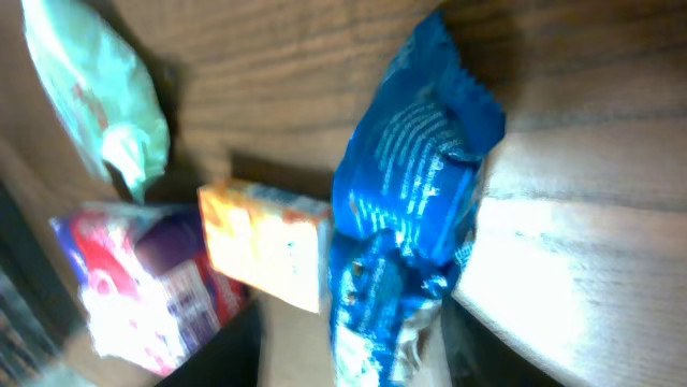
If a marble started at the green packet @ (93, 75) and rolled straight toward the right edge of the photo, would it cross the photo's centre line?
Yes

Looking through the wrist camera, on which side of the gripper would you find the green packet @ (93, 75): right or left?
Left

If a depth image from this camera shows near things brighter, would the green packet @ (93, 75) appear brighter than the blue Oreo pack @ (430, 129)?
No

If someone wrongly assumed the green packet @ (93, 75) and the blue Oreo pack were equally far from the camera, would they overestimate or underestimate how big the green packet @ (93, 75) is compared with the blue Oreo pack?
Underestimate

